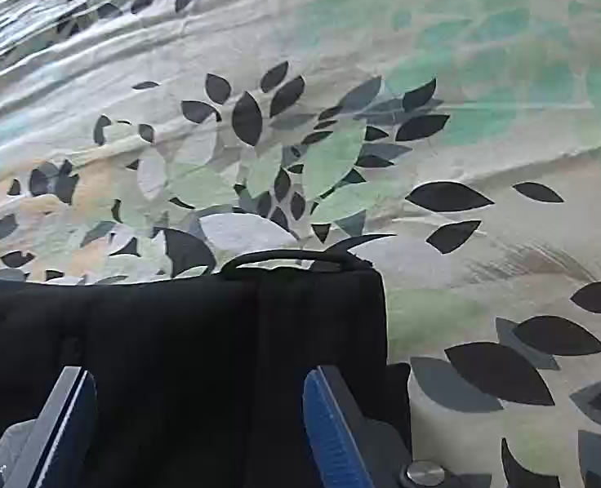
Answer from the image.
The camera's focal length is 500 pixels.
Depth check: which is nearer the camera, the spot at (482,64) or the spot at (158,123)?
Going with the spot at (482,64).
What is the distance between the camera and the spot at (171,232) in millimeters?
Close to 266 millimeters.
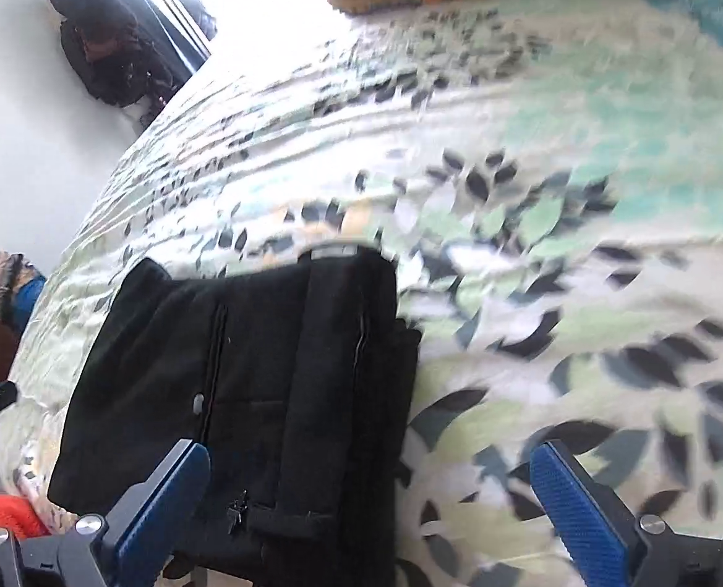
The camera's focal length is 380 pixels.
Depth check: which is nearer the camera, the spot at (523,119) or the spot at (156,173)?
Going with the spot at (523,119).
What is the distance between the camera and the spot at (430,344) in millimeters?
Close to 234 millimeters.
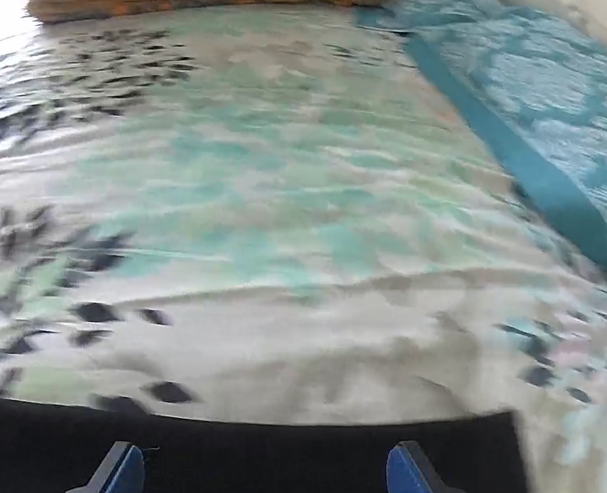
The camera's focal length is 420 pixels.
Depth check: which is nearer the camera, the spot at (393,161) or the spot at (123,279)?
Going with the spot at (123,279).
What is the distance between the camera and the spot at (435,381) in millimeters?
Close to 262 millimeters.
